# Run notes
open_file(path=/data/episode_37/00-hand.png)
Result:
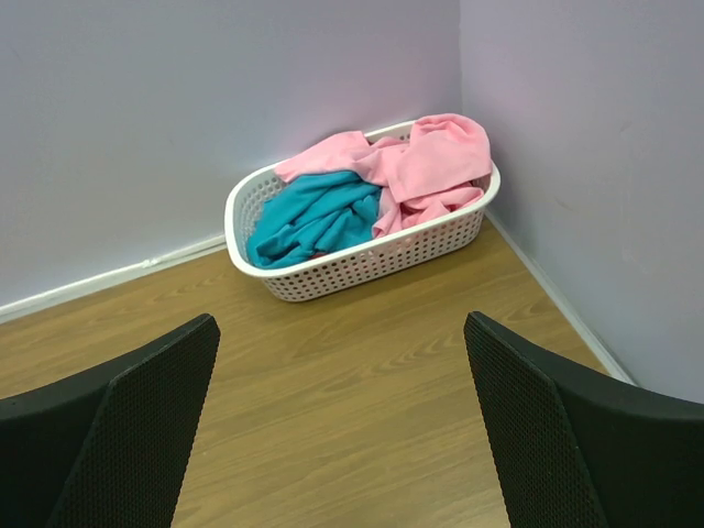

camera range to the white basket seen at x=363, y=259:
53 centimetres.
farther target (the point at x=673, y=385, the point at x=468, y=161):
The point at x=468, y=161.
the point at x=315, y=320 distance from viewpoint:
55 centimetres.
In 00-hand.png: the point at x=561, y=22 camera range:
42 centimetres.
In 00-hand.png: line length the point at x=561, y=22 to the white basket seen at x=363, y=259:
32 centimetres.
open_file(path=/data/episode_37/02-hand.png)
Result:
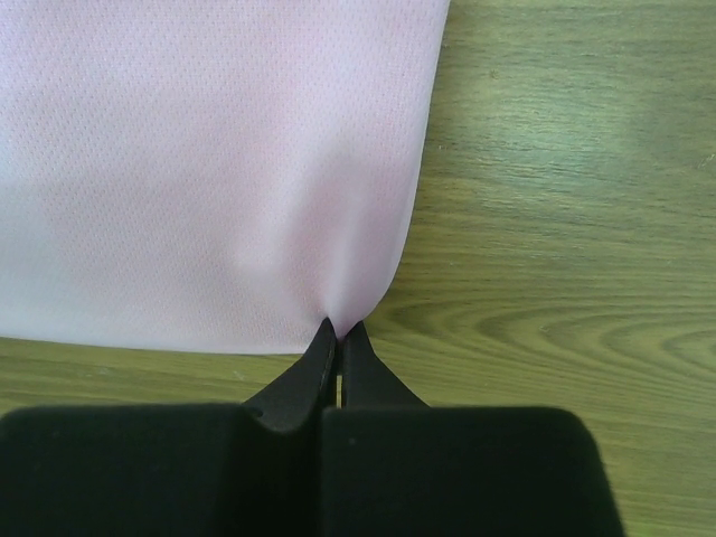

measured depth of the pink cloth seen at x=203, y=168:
12 centimetres.
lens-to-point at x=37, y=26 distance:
10 centimetres.
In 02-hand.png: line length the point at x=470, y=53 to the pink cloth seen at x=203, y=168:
7 centimetres.
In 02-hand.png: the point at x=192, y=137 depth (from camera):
11 centimetres.
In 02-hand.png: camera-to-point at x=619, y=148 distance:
11 centimetres.
